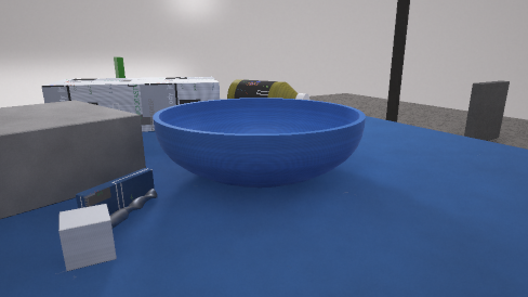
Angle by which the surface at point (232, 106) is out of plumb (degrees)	4
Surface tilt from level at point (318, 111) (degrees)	84
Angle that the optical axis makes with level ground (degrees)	15
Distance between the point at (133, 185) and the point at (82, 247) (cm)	9.0
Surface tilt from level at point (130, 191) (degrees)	90
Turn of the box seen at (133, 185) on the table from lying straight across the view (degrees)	62
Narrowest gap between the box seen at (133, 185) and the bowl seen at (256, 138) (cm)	1.7
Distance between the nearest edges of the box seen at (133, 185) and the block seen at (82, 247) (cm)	3.0
